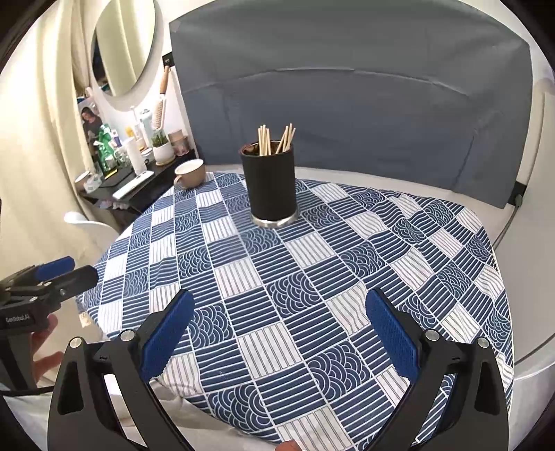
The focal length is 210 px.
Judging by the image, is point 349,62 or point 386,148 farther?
point 386,148

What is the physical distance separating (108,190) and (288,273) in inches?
30.38

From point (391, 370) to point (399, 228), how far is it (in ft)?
0.98

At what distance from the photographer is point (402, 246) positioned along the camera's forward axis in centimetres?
38.2

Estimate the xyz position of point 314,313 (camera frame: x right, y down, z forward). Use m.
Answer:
(0.058, 0.128, 0.309)

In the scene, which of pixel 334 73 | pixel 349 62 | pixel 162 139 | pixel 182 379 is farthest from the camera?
pixel 162 139

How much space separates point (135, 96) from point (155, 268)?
79.7 centimetres

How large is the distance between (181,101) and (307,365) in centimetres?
85.9

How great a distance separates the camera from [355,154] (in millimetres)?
563

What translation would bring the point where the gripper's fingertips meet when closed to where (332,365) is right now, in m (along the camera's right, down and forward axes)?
(0.075, 0.148, 0.114)

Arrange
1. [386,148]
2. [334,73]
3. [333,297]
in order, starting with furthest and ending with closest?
[386,148] → [334,73] → [333,297]

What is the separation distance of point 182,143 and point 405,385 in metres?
0.92

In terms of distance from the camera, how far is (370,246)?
0.39m

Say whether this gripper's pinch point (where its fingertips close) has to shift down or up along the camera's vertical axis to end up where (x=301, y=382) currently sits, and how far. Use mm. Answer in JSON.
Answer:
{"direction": "down", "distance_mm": 165}

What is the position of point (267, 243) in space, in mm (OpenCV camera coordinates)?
(-17, 25, 435)

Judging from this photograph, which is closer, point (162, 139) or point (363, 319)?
point (363, 319)

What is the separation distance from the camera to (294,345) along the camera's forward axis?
27.4cm

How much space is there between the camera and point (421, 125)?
0.42m

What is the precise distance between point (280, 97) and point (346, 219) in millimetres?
387

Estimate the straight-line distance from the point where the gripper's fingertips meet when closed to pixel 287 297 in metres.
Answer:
0.22

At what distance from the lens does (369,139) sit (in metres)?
0.52

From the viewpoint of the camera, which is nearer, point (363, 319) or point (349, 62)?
point (363, 319)

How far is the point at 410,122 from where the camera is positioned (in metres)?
0.43

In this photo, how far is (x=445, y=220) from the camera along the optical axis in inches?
16.54

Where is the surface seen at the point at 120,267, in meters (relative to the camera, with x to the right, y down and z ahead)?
(-0.383, 0.090, 0.417)

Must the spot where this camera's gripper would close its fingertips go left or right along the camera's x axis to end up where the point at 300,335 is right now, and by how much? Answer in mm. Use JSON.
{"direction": "right", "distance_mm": 34}

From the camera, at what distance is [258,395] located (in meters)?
0.22
